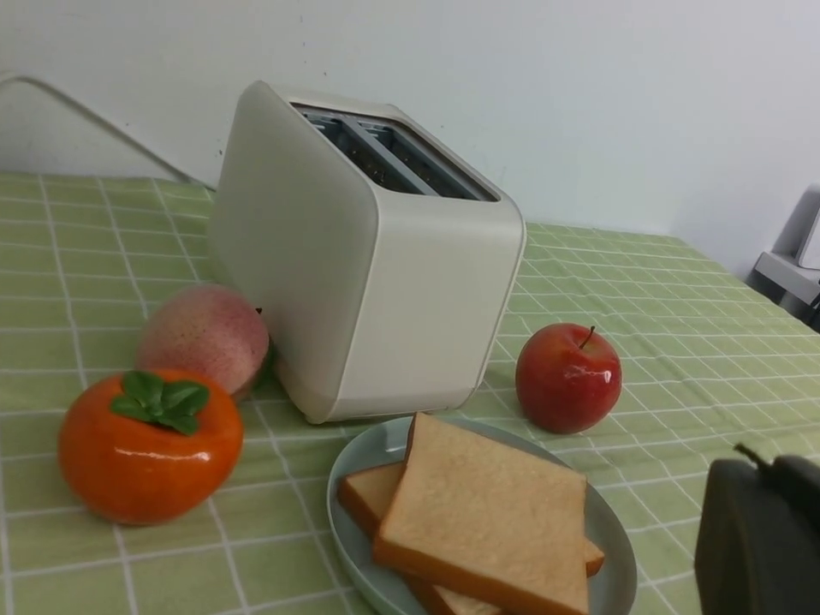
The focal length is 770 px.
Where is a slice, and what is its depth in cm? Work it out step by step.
Pixel: (482, 523)
Opposite edges: (397, 487), (583, 554)
Size in the image = √((583 - 397)² + (554 - 487)²) = 198 px
Actual size ≈ 10.7 cm
Distance from the camera = focal length · actual size / size in the image = 770 · 10.7 / 198 = 41.6 cm
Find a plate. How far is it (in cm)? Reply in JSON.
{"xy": [375, 448], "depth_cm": 48.2}
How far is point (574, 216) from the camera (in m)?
1.053
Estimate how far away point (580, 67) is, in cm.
92.3
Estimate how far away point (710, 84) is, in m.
1.029
